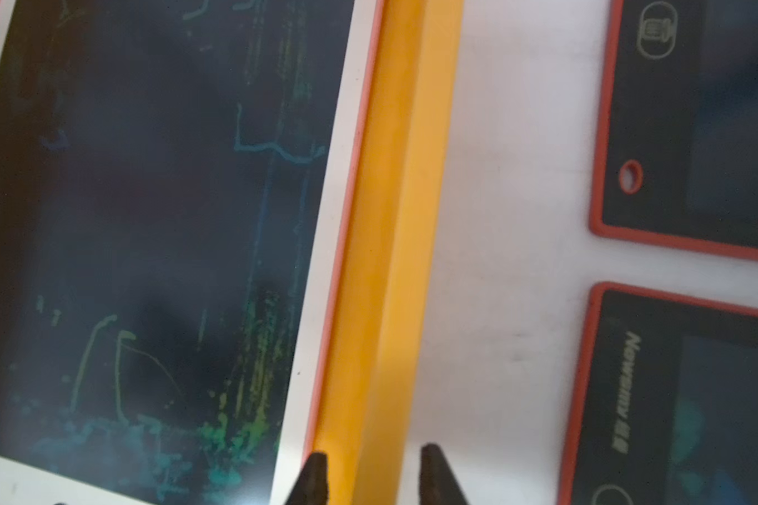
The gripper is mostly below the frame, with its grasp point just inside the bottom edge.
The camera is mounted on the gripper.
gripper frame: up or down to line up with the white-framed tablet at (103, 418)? down
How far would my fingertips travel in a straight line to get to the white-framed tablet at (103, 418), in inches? 4.4
